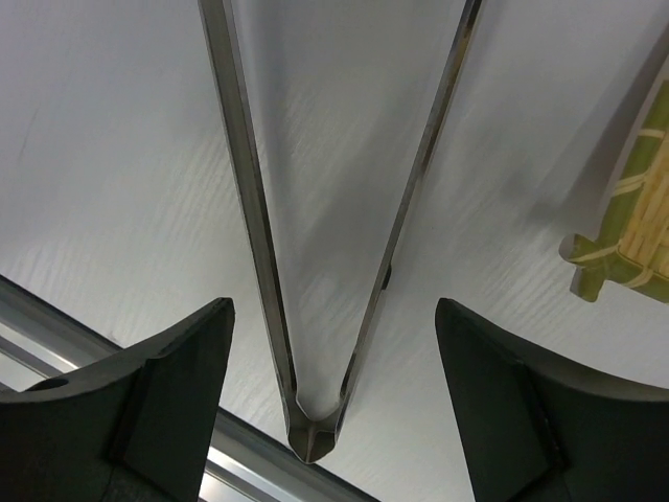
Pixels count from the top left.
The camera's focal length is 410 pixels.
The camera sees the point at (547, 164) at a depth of 14.3 centimetres.
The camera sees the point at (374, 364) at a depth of 18.1 centimetres.
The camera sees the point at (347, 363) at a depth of 18.2 centimetres.
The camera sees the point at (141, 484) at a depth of 8.0 centimetres.
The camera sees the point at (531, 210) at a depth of 14.9 centimetres.
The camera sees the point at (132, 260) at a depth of 17.8 centimetres.
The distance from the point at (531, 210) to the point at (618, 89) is 4.6 centimetres.
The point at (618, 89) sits 13.2 centimetres from the camera.
